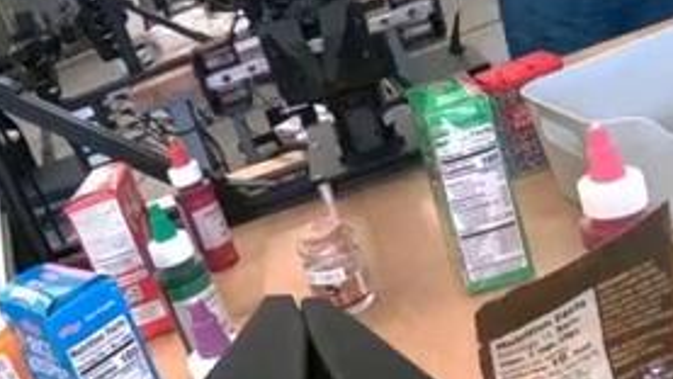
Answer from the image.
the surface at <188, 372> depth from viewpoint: 52.9 cm
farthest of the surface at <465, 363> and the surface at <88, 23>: the surface at <88, 23>
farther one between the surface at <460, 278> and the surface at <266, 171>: the surface at <266, 171>
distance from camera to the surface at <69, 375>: 37.8 cm
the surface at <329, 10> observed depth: 55.8 cm
